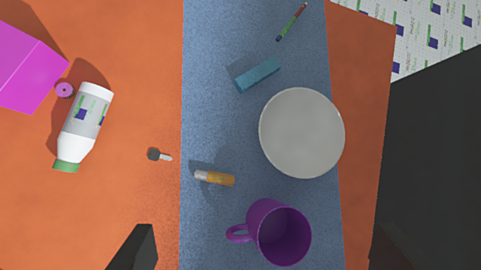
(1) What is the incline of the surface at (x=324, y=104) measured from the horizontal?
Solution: 57°
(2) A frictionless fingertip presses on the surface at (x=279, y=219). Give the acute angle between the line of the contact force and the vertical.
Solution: 0°
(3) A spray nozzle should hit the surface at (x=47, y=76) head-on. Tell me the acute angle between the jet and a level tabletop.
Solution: 0°
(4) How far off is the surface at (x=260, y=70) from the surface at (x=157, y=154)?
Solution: 8.9 inches
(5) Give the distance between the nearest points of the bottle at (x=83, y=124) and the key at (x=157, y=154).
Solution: 3.1 inches
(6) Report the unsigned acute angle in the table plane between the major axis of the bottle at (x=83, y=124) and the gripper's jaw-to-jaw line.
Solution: 75°
